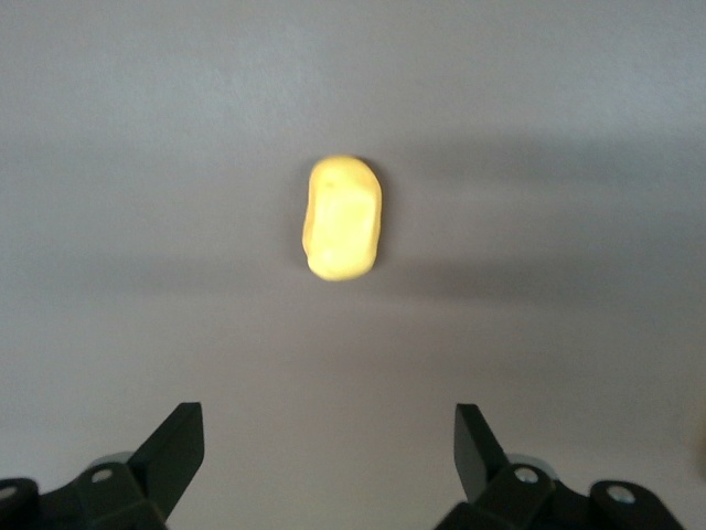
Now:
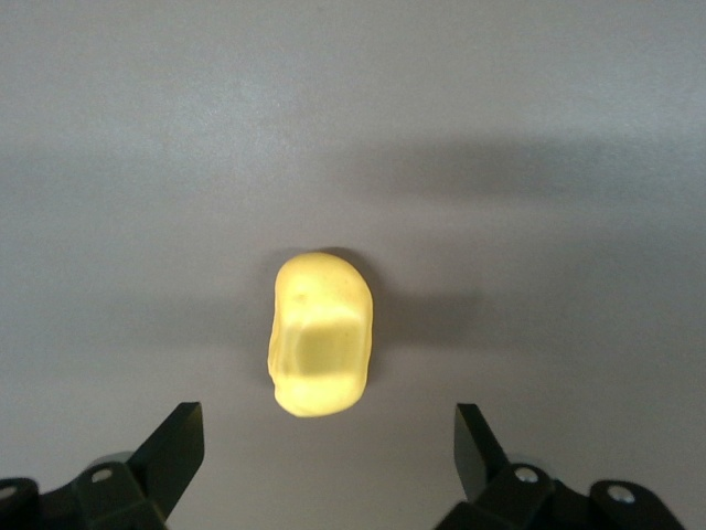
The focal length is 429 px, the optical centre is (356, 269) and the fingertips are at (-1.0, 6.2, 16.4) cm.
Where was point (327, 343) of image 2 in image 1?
[349, 216]
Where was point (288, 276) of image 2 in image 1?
[320, 169]
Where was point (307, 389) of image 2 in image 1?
[332, 252]
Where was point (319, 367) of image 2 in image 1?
[342, 235]
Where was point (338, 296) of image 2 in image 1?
[358, 182]
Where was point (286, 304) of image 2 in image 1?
[319, 189]
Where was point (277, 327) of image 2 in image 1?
[311, 209]
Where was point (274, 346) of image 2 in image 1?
[308, 225]
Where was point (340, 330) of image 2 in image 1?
[358, 207]
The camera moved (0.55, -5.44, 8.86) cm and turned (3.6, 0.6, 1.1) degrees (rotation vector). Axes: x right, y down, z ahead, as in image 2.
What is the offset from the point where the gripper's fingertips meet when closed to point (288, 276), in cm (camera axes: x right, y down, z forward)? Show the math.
In image 1: (320, 169)
Lens distortion: small
Corrected for the turn = (320, 169) rotated by (-3.6, -0.6, -1.1) degrees = (314, 198)
Shift in y = 198 - 276 = -78 px
Pixels from centre = 198 - 269 = -71 px
Depth = (focal length * move down - pixels from centre * move ahead) / shift = (429 * (-5.44) - (-71) * 8.86) / (-78) = (-2333.76 - (-629.06)) / (-78) = -1704.7 / (-78) = 21.9 cm
Right of the camera = (x - centre x) * depth / focal length = (288 - 356) * 21.9 / 429 = -3.5 cm
Down from the camera = (y - centre y) * depth / focal length = (276 - 269) * 21.9 / 429 = 0.4 cm
Offset = (right, down, depth) - fingertips = (-3.5, 0.4, 21.9) - (-1.0, 6.2, 16.4) = (-2.5, -5.8, 5.5) cm
Between the fingers? no
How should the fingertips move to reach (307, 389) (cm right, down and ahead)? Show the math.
In image 1: (332, 252)
Lens distortion: small
Corrected for the turn = (332, 252) rotated by (-3.6, -0.6, -1.1) degrees = (327, 279)
Shift in y = 279 - 389 = -110 px
Pixels from centre = 279 - 269 = 10 px
Depth = (focal length * move down - pixels from centre * move ahead) / shift = (429 * (-5.44) - 10 * 8.86) / (-110) = (-2333.76 - 88.6) / (-110) = -2422.36 / (-110) = 22.0 cm
Right of the camera = (x - centre x) * depth / focal length = (307 - 356) * 22.0 / 429 = -2.5 cm
Down from the camera = (y - centre y) * depth / focal length = (389 - 269) * 22.0 / 429 = 6.2 cm
Offset = (right, down, depth) - fingertips = (-2.5, 6.2, 22.0) - (-1.0, 6.2, 16.4) = (-1.5, 0.0, 5.6) cm
Between the fingers? no
